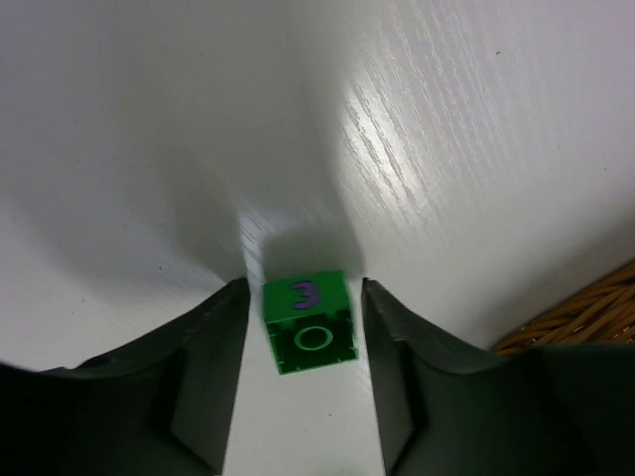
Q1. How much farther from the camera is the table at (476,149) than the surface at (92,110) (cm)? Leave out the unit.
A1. 2.5

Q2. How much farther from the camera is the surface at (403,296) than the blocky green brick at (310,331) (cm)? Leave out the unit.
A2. 2.7

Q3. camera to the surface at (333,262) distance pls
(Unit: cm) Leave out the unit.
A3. 15.0

